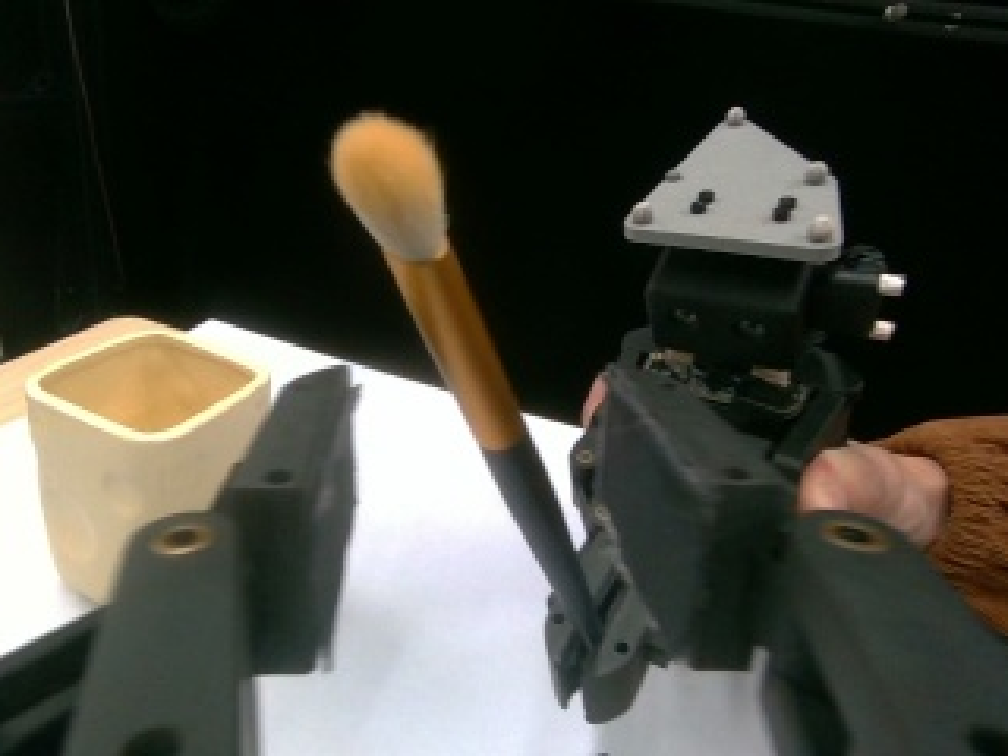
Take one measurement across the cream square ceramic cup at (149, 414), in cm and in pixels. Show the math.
True size ≈ 10.2 cm
Endpoints: (45, 509), (218, 352)
Size in the image = √((218 − 45)² + (509 − 352)²) = 234 px
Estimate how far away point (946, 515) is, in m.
0.249
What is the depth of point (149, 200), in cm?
136.1
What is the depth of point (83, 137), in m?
1.255
